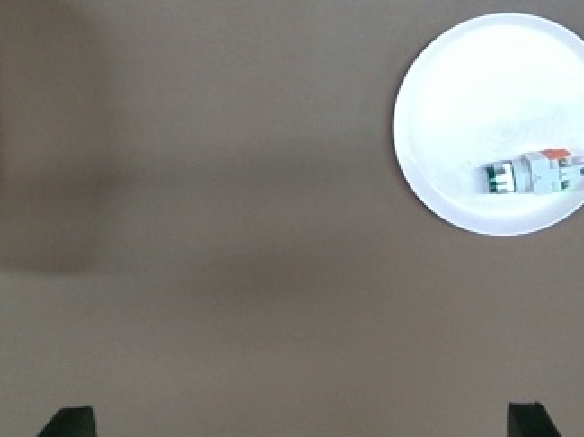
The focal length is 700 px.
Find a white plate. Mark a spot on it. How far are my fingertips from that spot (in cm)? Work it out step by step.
Where the fingertips would meet: at (303, 417), depth ≈ 16.4 cm
White plate: at (507, 85), depth ≈ 58.2 cm
Forward = object depth - fingertip depth = 58.2 - 16.4 = 41.8 cm
Right of the fingertips ≈ 14.3 cm
Down from the fingertips ≈ -12.6 cm
Total distance = √(forward² + right² + down²) = √(41.8² + 14.3² + (-12.6)²) = 45.9 cm
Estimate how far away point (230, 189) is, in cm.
61.4
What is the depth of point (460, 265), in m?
0.61
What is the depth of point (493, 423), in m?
0.64
